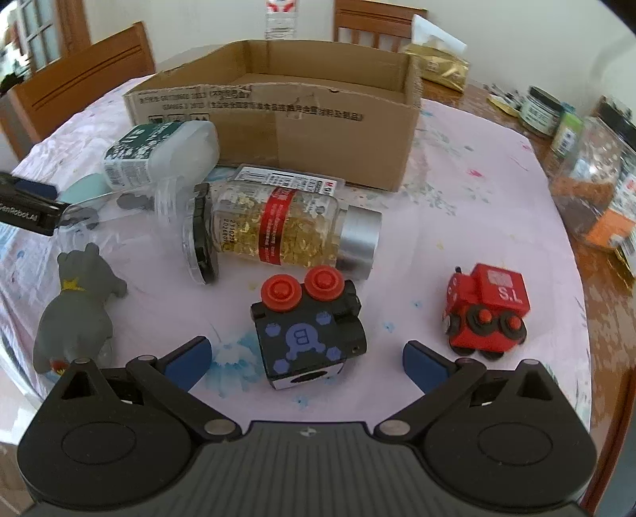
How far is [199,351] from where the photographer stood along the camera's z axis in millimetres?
119

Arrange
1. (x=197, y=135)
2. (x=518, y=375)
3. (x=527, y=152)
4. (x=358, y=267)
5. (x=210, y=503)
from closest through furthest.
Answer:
(x=210, y=503) < (x=518, y=375) < (x=358, y=267) < (x=197, y=135) < (x=527, y=152)

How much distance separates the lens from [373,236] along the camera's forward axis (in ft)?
0.484

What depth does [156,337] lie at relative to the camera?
0.152m

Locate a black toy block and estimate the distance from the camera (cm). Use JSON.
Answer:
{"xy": [308, 330], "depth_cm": 12.9}

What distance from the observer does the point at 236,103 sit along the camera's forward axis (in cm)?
18.7

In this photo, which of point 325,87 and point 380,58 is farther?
point 380,58

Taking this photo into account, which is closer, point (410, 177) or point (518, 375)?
point (518, 375)

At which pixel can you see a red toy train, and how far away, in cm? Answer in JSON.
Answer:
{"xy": [487, 313], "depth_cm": 13.0}

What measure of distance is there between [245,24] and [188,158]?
1420mm

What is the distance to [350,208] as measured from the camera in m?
0.154

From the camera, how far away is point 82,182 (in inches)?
7.95

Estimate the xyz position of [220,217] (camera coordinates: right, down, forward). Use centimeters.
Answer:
(-4.7, -3.0, 15.5)

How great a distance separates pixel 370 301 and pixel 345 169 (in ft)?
0.341

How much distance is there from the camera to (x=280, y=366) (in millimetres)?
122

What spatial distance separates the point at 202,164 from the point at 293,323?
14.6 centimetres

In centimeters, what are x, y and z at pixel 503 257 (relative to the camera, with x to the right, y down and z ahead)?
(15.0, -1.2, 19.1)

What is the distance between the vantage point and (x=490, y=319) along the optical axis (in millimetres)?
128

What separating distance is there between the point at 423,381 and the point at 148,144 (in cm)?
22.3
